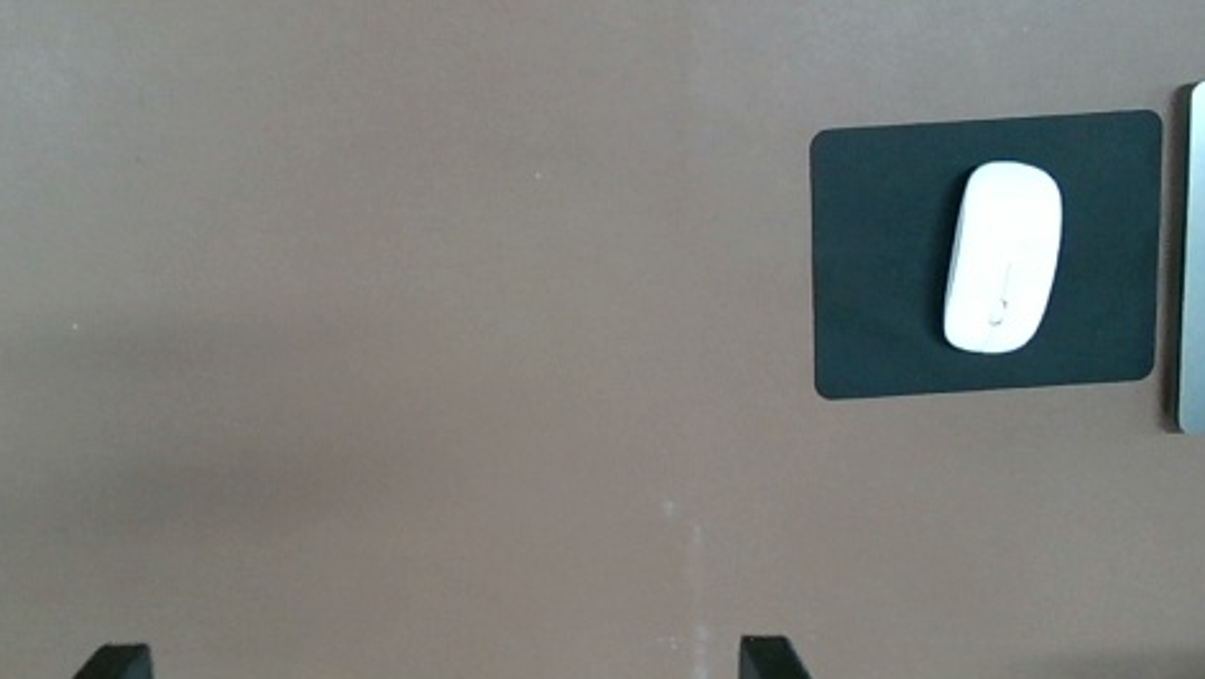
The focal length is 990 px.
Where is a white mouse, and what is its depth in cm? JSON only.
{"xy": [1007, 236], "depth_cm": 56.5}
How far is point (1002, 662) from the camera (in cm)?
62.9
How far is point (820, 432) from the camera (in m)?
0.604
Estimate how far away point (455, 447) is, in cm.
60.5
